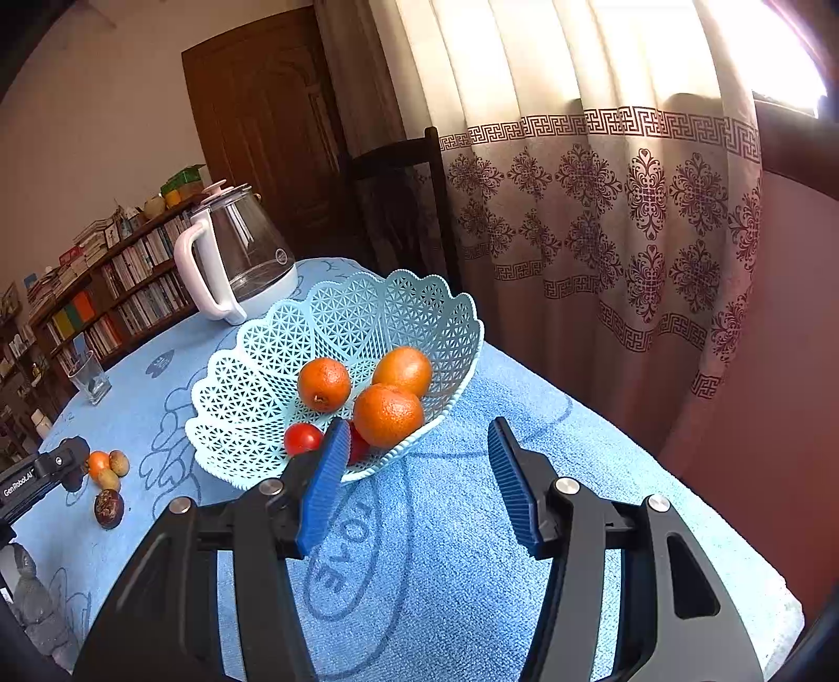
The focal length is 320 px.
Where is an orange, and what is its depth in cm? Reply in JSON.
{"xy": [386, 413], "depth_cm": 16.9}
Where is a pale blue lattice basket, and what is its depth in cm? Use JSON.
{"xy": [246, 401], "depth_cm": 23.5}
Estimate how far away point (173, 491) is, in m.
0.188
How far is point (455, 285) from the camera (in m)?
1.129
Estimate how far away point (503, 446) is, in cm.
9.7
